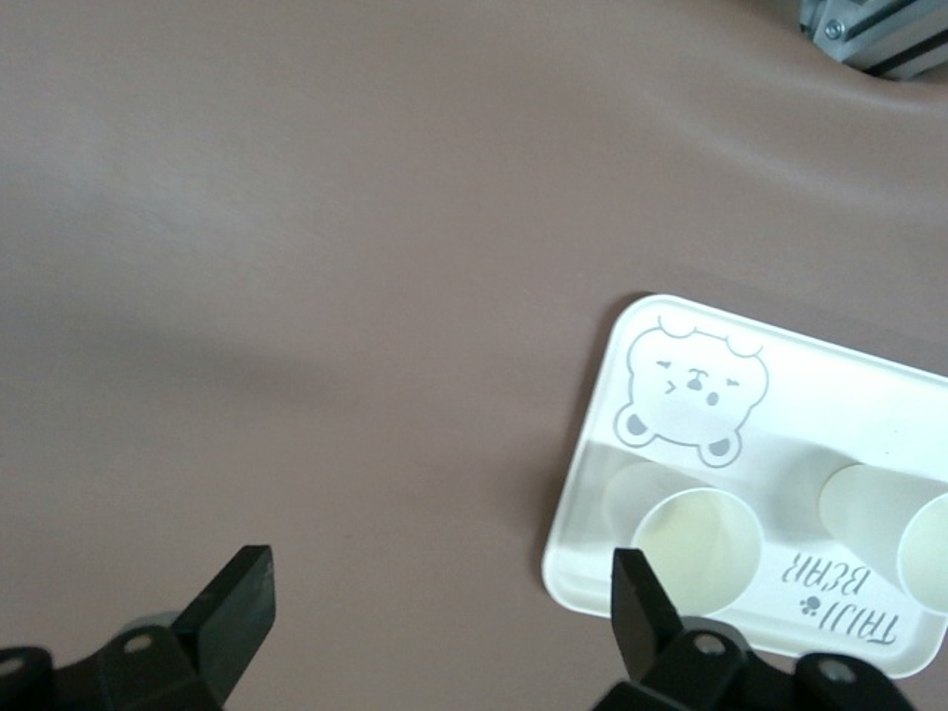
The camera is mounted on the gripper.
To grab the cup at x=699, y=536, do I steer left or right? Right
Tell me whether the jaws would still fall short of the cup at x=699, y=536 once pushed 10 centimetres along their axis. Yes
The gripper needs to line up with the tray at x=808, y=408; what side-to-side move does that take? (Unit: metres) 0.24 metres to the right
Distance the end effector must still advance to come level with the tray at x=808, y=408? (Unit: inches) Roughly 9 inches
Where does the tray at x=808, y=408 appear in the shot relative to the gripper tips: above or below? Above
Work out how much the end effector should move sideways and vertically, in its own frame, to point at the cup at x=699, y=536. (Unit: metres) 0.16 metres to the right, 0.07 metres down
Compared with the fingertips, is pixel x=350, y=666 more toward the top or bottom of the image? Bottom
